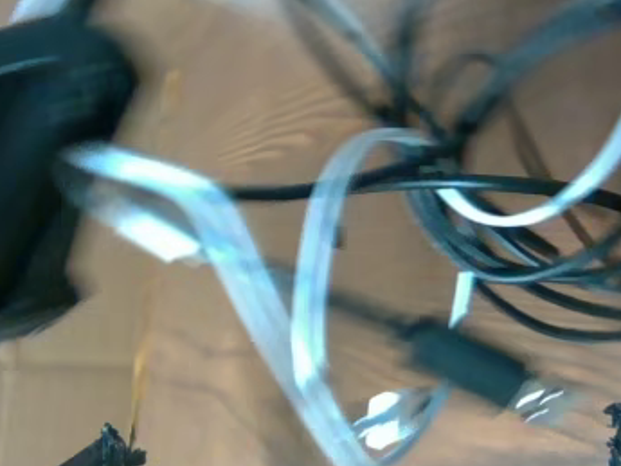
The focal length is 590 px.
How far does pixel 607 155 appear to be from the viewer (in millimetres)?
237

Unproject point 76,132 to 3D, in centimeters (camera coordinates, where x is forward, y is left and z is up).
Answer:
(14.2, 5.4, 2.3)

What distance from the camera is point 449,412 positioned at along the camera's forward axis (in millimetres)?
302

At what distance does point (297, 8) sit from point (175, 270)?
40.5 centimetres

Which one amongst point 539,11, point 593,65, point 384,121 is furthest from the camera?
point 384,121

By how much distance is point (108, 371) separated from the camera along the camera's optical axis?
2.949 feet

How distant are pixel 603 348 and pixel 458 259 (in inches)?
3.50

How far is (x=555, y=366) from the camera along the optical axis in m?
0.246

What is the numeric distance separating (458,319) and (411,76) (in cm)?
16.0

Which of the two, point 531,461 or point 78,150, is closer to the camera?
point 78,150

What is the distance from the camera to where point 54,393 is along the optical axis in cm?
86.2

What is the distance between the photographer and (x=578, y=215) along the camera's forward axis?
0.808ft

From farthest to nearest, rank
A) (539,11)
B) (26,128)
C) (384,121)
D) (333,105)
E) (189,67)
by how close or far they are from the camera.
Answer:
(189,67) > (333,105) > (384,121) > (539,11) > (26,128)

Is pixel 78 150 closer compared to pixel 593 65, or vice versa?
pixel 78 150

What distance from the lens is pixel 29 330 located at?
0.584ft

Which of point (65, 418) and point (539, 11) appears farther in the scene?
point (65, 418)

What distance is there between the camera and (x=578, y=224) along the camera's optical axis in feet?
0.806

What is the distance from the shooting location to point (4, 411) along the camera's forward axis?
832 mm

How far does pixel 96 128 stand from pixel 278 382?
378mm

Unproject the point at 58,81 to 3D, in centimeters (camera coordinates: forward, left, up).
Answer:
(13.6, 5.6, 3.3)

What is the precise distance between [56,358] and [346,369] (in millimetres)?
616

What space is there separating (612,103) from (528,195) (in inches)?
2.05

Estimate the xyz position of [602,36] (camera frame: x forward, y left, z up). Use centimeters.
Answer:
(24.7, -12.7, 8.5)
